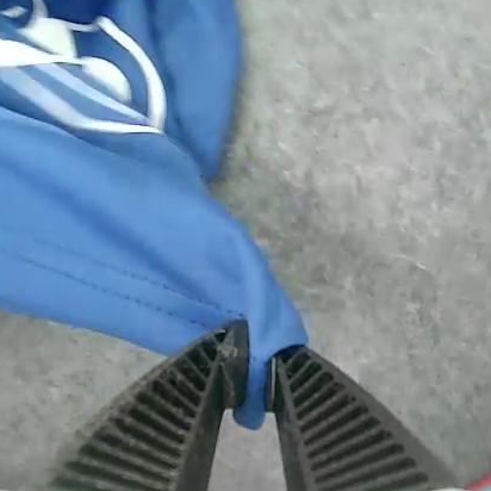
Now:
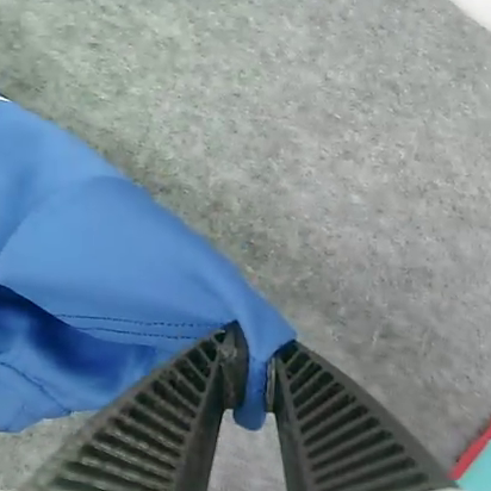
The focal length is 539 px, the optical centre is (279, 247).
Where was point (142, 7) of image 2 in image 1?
out of view
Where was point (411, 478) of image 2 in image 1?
on the gripper
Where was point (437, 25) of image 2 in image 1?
out of view
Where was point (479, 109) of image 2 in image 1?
out of view
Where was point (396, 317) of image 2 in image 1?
out of view
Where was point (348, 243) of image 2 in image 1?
out of view
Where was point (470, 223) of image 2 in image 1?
out of view
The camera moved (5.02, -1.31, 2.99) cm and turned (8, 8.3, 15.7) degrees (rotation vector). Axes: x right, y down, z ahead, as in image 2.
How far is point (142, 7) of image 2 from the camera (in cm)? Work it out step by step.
Same point in image 1: out of view, so can't triangulate
Estimated depth ≈ 32.0 cm
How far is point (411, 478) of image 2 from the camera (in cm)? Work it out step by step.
Same point in image 1: it moves with the camera, so can't triangulate
Estimated depth ≈ 8.3 cm
